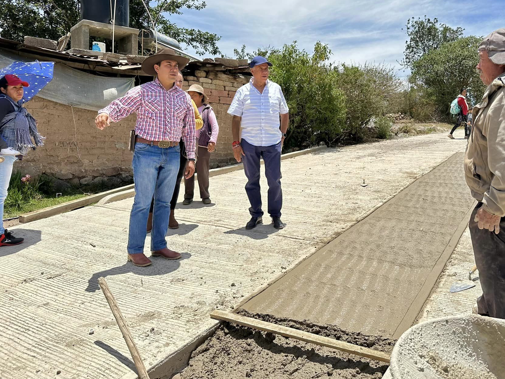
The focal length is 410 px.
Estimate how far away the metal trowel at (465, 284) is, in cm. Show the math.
Endpoints: (450, 292), (477, 269)
Physical span ≈ 30.4 cm
Span in the image = √((477 − 450)² + (292 − 269)²) = 35 px
Distance from the camera = focal length × physical span ÷ span in the image = 410 × 30.4 ÷ 35 = 356.1 cm
